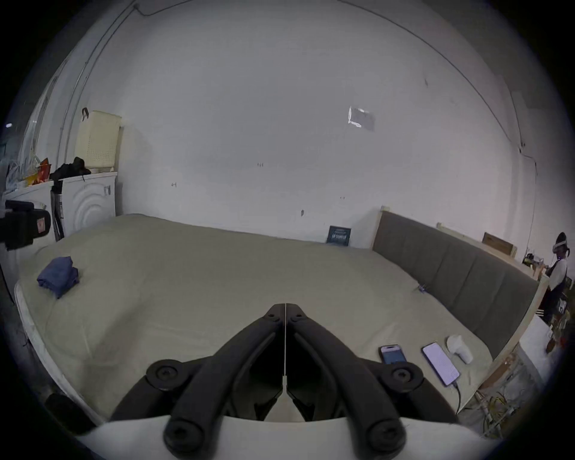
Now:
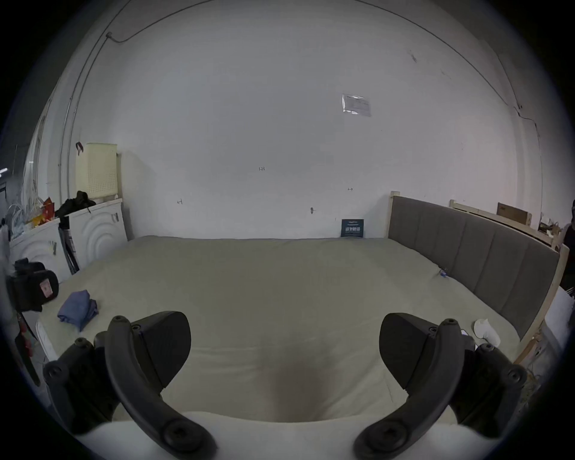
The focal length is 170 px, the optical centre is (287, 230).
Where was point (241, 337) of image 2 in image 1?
[220, 323]
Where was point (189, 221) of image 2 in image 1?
[180, 205]
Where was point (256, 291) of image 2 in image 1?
[239, 281]
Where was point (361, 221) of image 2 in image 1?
[348, 230]
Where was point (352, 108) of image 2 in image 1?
[357, 120]
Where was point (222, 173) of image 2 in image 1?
[221, 163]
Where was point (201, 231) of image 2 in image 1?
[190, 217]
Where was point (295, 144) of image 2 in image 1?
[296, 147]
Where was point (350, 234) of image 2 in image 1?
[336, 241]
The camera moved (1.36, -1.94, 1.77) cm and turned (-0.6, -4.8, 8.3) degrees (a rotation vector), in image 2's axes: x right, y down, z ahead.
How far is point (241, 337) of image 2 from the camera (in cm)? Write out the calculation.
Match in image 1: (220, 323)
Lens distortion: too large to triangulate
Estimated depth ~ 37.4 cm
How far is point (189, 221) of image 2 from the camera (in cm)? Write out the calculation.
Match in image 1: (180, 205)
Lens distortion: too large to triangulate
Estimated depth ~ 116.8 cm
